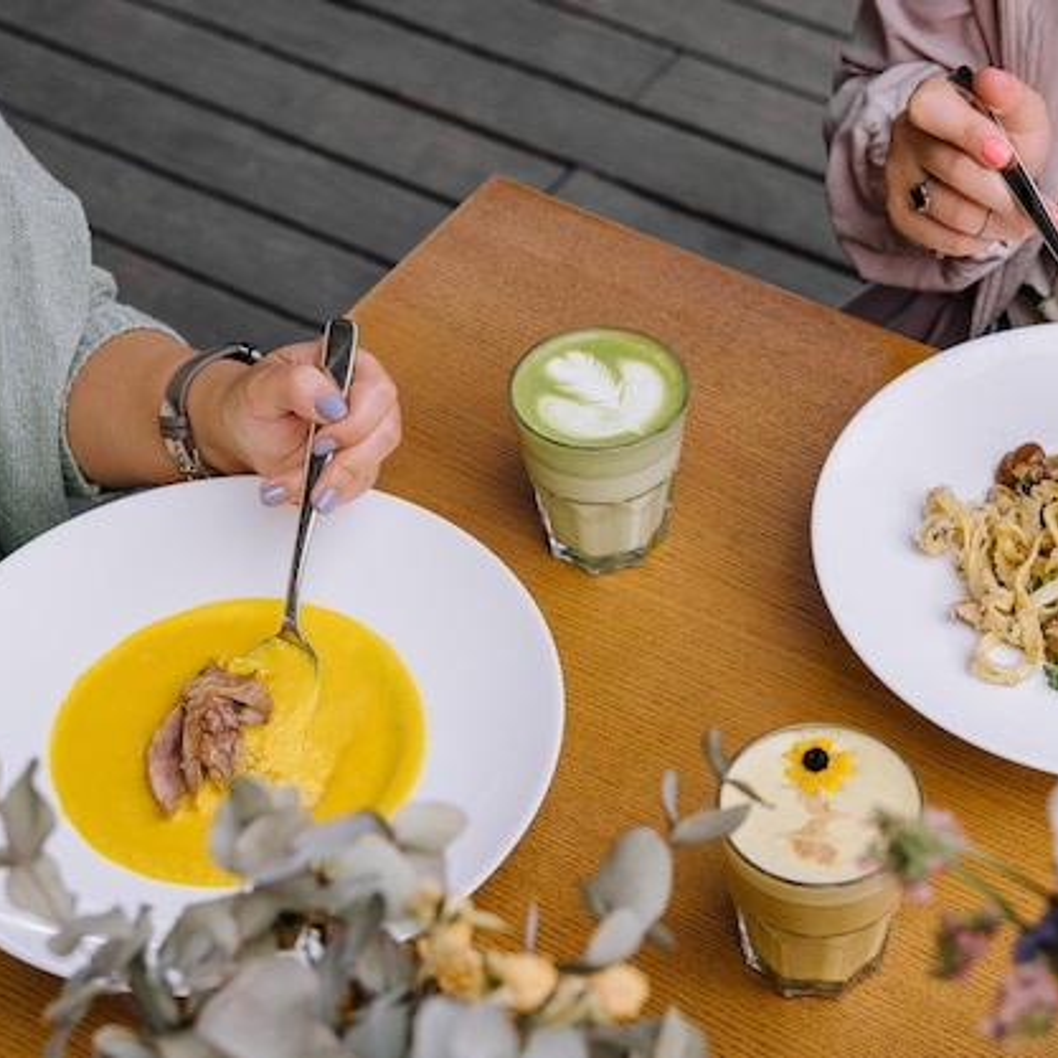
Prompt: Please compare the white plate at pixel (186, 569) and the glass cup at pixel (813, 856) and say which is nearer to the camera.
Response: The glass cup

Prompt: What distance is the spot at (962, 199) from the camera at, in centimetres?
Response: 124.2 centimetres

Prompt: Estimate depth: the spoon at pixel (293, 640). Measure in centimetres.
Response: 112.0 centimetres

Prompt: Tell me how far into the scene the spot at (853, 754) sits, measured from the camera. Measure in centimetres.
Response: 99.8 centimetres

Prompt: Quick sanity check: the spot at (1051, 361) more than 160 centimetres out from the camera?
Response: No

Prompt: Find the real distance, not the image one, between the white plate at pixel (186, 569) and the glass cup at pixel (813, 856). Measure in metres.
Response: 0.342 metres

